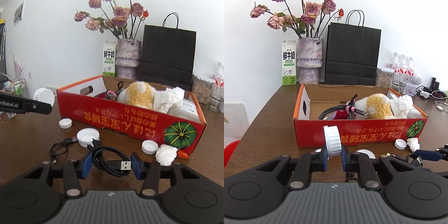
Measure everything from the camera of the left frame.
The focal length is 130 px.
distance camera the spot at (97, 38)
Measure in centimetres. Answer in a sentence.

Measured from the camera, the spot at (97, 38) is 76.3 cm away.

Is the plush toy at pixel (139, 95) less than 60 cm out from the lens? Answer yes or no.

yes

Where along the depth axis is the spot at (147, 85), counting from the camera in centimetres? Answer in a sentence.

Looking through the camera, the spot at (147, 85) is about 25.3 cm away.

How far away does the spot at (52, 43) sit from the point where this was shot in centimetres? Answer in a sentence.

The distance from the camera to the spot at (52, 43) is 97.4 cm.

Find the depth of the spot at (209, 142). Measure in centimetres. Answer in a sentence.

The distance between the camera and the spot at (209, 142) comes out to 23.8 cm.

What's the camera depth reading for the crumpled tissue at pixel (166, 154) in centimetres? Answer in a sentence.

In camera coordinates, the crumpled tissue at pixel (166, 154) has a depth of 18.4 cm.

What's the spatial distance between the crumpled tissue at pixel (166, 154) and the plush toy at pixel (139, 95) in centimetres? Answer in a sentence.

distance from the crumpled tissue at pixel (166, 154) to the plush toy at pixel (139, 95) is roughly 12.1 cm

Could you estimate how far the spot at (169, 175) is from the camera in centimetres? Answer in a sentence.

Relative to the camera, the spot at (169, 175) sits at a depth of 8.0 cm.

